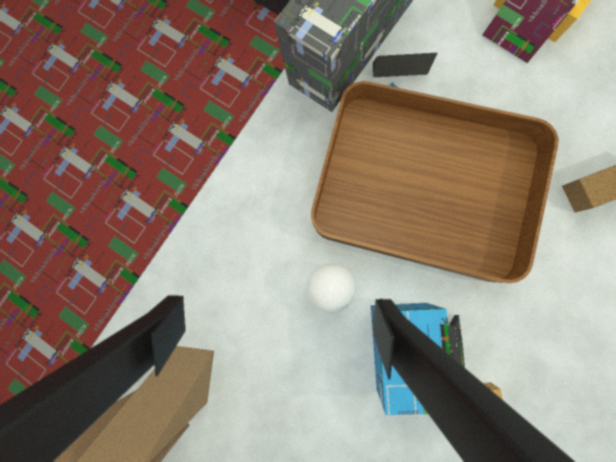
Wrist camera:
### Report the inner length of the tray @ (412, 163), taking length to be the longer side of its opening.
around 0.296 metres

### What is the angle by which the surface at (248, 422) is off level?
around 0°

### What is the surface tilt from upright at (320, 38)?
around 90°

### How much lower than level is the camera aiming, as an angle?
around 82°

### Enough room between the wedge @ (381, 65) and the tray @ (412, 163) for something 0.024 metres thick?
yes

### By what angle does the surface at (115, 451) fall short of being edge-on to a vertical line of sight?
around 21°

